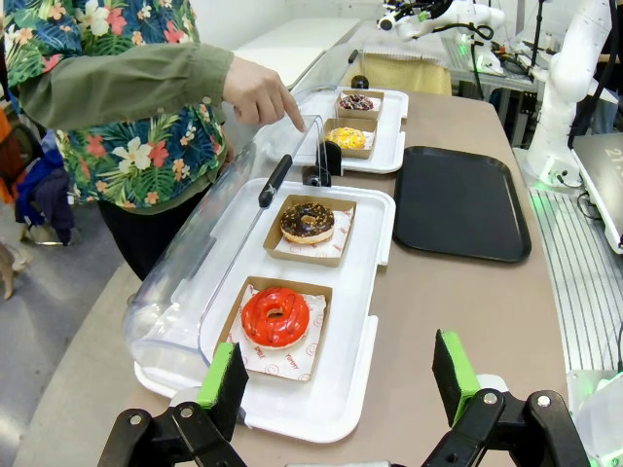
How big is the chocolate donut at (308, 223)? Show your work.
True span ≈ 9.1 cm
Opposite edges: (280, 223), (334, 223)
Span in pixels = 334 − 280 = 54 px
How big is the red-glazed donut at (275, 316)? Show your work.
True span ≈ 9.1 cm
Opposite edges: (241, 318), (309, 318)
Span in pixels = 309 − 241 = 68 px
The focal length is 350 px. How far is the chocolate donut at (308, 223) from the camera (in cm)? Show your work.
Depth = focal length × true span ÷ span in pixels = 350 × 9.1 ÷ 54 = 59.0 cm
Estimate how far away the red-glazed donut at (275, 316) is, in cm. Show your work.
Depth = focal length × true span ÷ span in pixels = 350 × 9.1 ÷ 68 = 46.8 cm
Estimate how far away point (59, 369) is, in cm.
131.8
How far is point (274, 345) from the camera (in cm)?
43.9
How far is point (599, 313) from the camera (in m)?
0.588
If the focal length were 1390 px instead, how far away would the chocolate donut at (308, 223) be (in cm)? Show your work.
Depth = focal length × true span ÷ span in pixels = 1390 × 9.1 ÷ 54 = 234.2 cm
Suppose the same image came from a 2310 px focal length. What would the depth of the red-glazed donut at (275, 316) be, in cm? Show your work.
Depth = focal length × true span ÷ span in pixels = 2310 × 9.1 ÷ 68 = 309.1 cm
